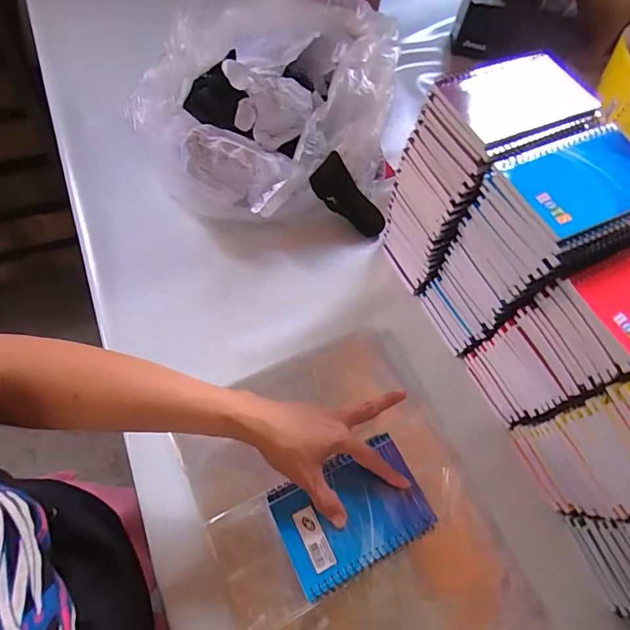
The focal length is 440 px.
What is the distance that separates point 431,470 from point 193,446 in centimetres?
25.1

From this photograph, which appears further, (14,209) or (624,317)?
(14,209)

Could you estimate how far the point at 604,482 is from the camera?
371 millimetres

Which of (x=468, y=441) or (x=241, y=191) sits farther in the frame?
(x=241, y=191)

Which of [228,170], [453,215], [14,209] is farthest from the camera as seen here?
[14,209]

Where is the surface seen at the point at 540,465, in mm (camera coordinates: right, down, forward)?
(240, 160, 466)

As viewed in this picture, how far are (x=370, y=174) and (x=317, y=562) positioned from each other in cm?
46.8

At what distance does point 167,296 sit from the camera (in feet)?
1.742

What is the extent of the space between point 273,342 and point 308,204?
18.8 centimetres

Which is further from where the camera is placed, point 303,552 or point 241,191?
point 241,191

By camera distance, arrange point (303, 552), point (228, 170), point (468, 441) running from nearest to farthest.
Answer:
point (303, 552) → point (468, 441) → point (228, 170)

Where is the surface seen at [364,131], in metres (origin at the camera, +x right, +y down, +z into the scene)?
(0.064, -0.237, 0.566)

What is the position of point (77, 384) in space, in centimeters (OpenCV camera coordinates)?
(-17.2, 5.1, 31.7)

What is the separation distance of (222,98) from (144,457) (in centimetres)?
51.9

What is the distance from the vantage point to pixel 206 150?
1.704ft

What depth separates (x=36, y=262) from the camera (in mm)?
1281

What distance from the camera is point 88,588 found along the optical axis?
0.341 m

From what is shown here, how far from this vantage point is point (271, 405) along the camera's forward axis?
377 millimetres

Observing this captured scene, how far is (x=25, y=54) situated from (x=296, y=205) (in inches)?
30.77

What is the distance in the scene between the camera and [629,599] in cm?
40.4

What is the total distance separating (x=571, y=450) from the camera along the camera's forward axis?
16.03 inches

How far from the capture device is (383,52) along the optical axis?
539mm

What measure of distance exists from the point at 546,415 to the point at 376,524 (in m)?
0.199
